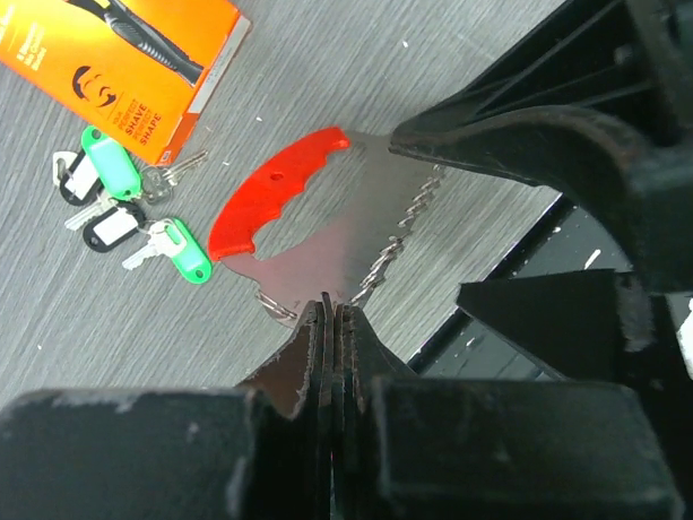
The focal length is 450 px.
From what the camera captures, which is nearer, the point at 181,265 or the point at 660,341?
the point at 660,341

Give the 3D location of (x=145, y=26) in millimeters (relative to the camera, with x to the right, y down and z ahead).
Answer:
(-107, -125, 234)

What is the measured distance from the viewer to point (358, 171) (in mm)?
269

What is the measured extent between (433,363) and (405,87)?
0.178 metres

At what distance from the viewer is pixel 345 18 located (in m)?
0.244

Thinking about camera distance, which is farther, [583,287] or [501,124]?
[583,287]

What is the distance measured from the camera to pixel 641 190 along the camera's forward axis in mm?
60

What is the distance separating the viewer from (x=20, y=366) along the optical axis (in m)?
0.330

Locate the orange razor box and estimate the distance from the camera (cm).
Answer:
(117, 50), 23.8 cm

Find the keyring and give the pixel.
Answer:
(279, 190)

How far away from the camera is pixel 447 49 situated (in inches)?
9.65

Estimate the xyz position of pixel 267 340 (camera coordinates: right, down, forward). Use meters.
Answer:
(-0.055, 0.056, 0.307)

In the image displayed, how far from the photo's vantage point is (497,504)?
0.029m

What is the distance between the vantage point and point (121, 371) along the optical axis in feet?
1.062

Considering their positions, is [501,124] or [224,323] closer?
[501,124]

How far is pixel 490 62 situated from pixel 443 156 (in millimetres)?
149

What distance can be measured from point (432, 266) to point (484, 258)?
3.3cm

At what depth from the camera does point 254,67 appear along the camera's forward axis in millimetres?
255
